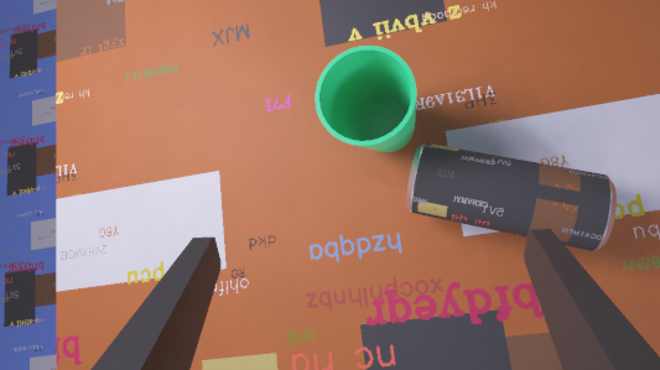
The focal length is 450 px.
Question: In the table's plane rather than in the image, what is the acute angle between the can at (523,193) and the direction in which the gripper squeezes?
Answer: 14°

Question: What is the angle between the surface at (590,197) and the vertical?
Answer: 75°

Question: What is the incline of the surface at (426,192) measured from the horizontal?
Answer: 25°

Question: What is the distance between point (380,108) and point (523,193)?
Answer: 5.4 in

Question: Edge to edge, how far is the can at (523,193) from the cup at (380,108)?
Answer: 0.4 in

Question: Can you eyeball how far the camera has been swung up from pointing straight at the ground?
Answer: 17°

